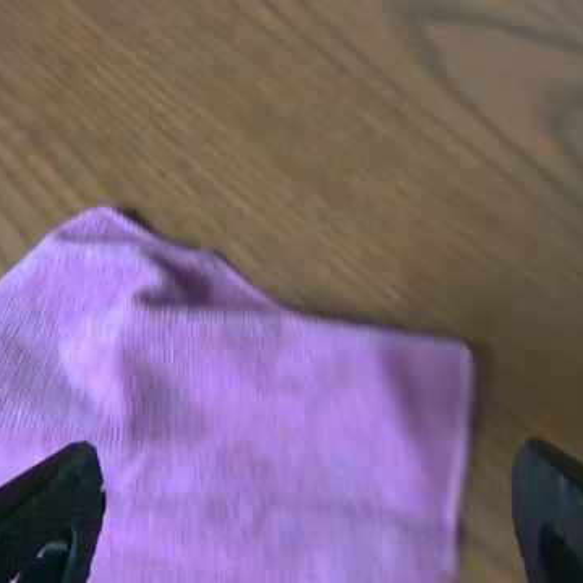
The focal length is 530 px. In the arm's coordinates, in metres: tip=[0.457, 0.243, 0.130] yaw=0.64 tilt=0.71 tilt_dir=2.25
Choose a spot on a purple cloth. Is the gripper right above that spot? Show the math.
Purple cloth: at (269, 418)
Going straight down, the gripper lands at: (310, 457)
Offset right in the picture ≈ -0.016 m
Offset up in the picture ≈ 0.015 m
Picture right, in the arm's axes = (cos(yaw), sin(yaw)) = (cos(0.64), sin(0.64)) = (0.802, 0.597)
Picture up, in the arm's axes = (-sin(yaw), cos(yaw)) = (-0.597, 0.802)
Move = offset right · picture right + offset up · picture up = -0.016 · (0.802, 0.597) + 0.015 · (-0.597, 0.802) = (-0.022, 0.002) m
New position = tip + move = (0.457, 0.243) + (-0.022, 0.002) = (0.435, 0.245) m
Distance to move = √((-0.022)² + 0.002²) = 0.022 m
Lined up (within 0.02 m)? 0.022 ≥ 0.02, so no
